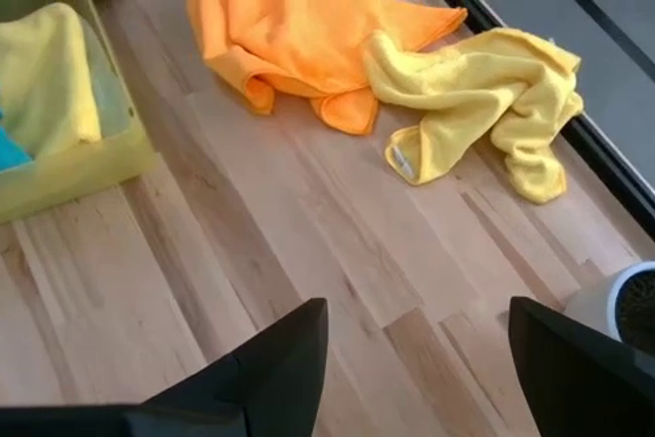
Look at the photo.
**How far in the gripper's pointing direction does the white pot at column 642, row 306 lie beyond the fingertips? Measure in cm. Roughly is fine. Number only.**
19

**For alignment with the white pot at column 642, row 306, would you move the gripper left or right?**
right

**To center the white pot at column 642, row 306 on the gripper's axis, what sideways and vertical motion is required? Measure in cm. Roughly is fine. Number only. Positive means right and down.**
(18, 10)

